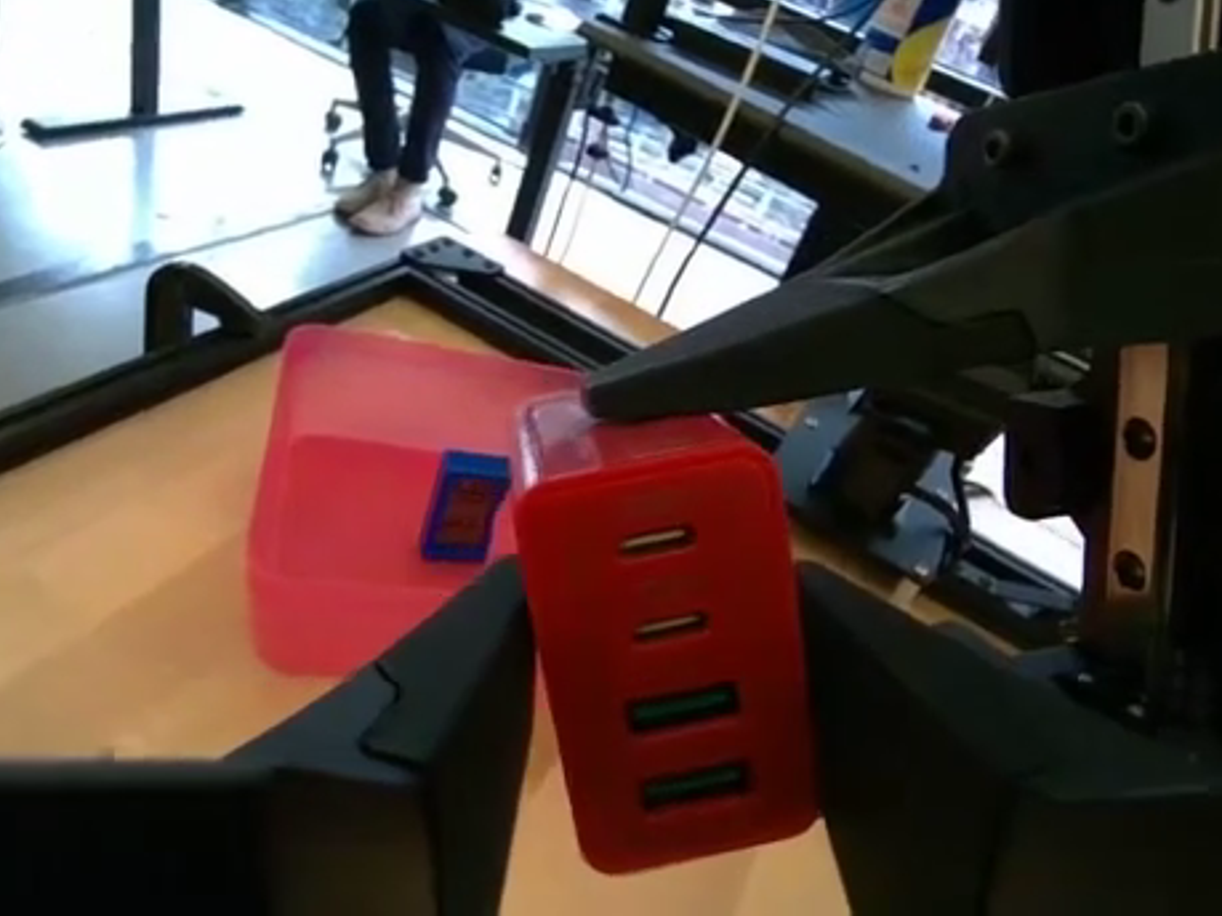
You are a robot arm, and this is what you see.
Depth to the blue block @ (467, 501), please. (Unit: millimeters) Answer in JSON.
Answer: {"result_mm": 425}
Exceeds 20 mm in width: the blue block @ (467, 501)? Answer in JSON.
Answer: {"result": true}
